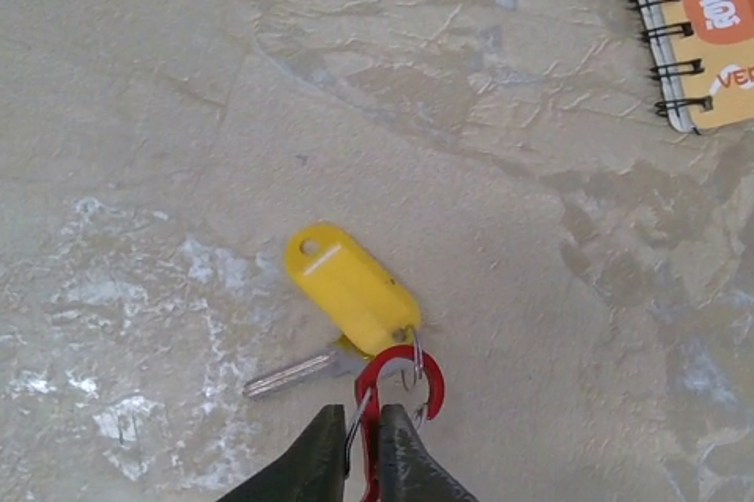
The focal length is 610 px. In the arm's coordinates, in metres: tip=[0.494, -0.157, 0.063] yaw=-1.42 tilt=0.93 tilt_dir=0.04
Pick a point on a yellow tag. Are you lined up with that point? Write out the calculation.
Yellow tag: at (350, 287)
Going straight down, the gripper lands at: (349, 407)
Error right in the picture: about -0.002 m
Error up in the picture: about 0.036 m
Picture right, in the arm's axes = (cos(yaw), sin(yaw)) = (cos(-1.42), sin(-1.42)) = (0.150, -0.989)
Picture up, in the arm's axes = (-sin(yaw), cos(yaw)) = (0.989, 0.150)
Move = error right * picture right + error up * picture up = -0.002 * (0.150, -0.989) + 0.036 * (0.989, 0.150) = (0.035, 0.007) m
Goal = tip + move = (0.494, -0.157) + (0.035, 0.007) = (0.529, -0.150) m
Length of the move = sqrt(0.035^2 + 0.007^2) = 0.036 m
Lined up (within 0.02 m)? 0.036 >= 0.02, so no
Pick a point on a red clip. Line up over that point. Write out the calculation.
Red clip: at (435, 389)
Going straight down, the gripper lands at: (349, 407)
Error right in the picture: about 0.026 m
Error up in the picture: about 0.005 m
Picture right, in the arm's axes = (cos(yaw), sin(yaw)) = (cos(-1.42), sin(-1.42)) = (0.150, -0.989)
Picture up, in the arm's axes = (-sin(yaw), cos(yaw)) = (0.989, 0.150)
Move = error right * picture right + error up * picture up = 0.026 * (0.150, -0.989) + 0.005 * (0.989, 0.150) = (0.009, -0.025) m
Goal = tip + move = (0.494, -0.157) + (0.009, -0.025) = (0.503, -0.182) m
Length of the move = sqrt(0.009^2 + (-0.025)^2) = 0.027 m
Already lined up (within 0.02 m)? 0.027 >= 0.02, so no
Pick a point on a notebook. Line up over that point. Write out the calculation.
Notebook: at (748, 3)
Going straight down, the gripper lands at: (349, 407)
Error right in the picture: about 0.133 m
Error up in the picture: about 0.135 m
Picture right, in the arm's axes = (cos(yaw), sin(yaw)) = (cos(-1.42), sin(-1.42)) = (0.150, -0.989)
Picture up, in the arm's axes = (-sin(yaw), cos(yaw)) = (0.989, 0.150)
Move = error right * picture right + error up * picture up = 0.133 * (0.150, -0.989) + 0.135 * (0.989, 0.150) = (0.153, -0.111) m
Goal = tip + move = (0.494, -0.157) + (0.153, -0.111) = (0.647, -0.268) m
Length of the move = sqrt(0.153^2 + (-0.111)^2) = 0.189 m
Already lined up (within 0.02 m)? 0.189 >= 0.02, so no
